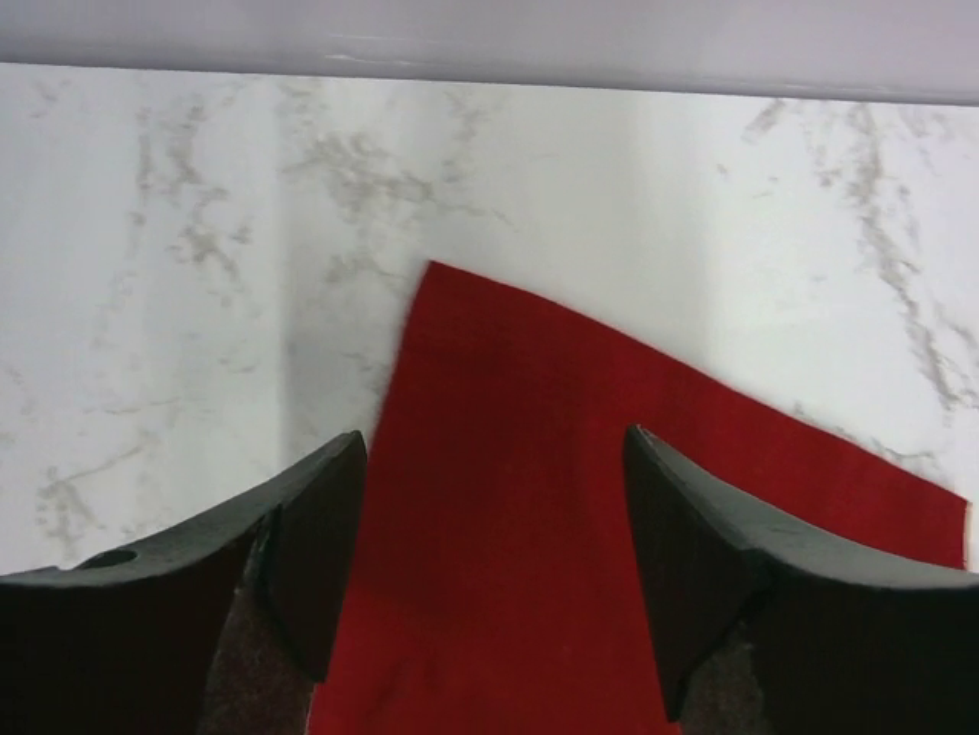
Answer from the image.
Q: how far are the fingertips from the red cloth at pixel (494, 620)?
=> Roughly 2.2 inches
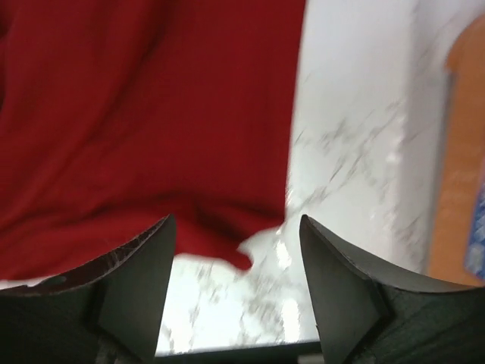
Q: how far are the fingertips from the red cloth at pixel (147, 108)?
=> Roughly 5.9 inches
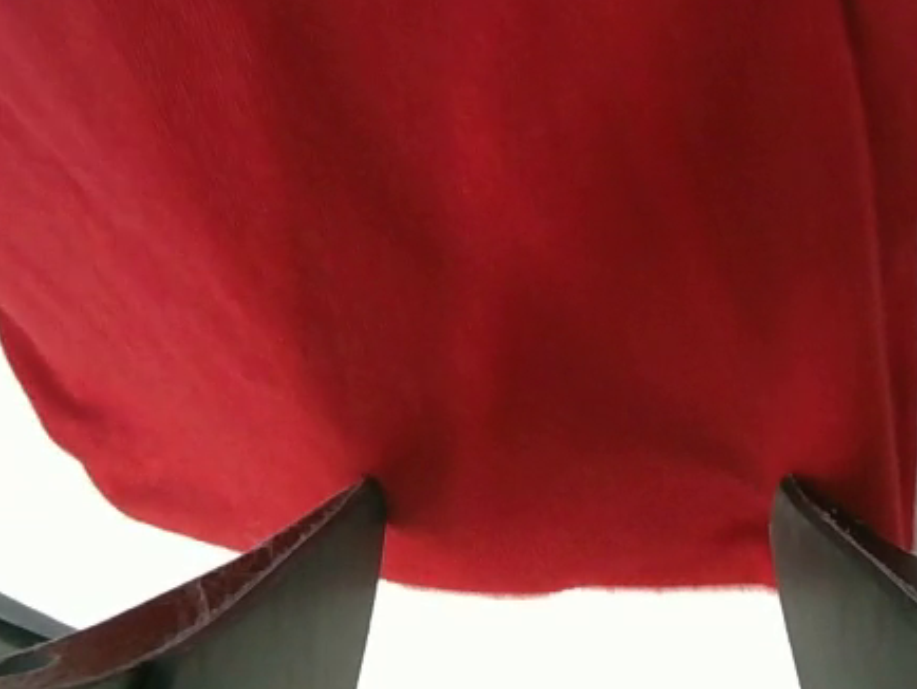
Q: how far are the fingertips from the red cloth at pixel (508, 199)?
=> Roughly 2.2 inches
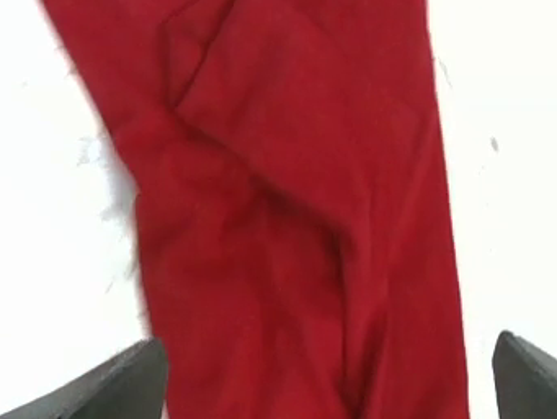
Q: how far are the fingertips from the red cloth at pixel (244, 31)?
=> Roughly 10.9 inches
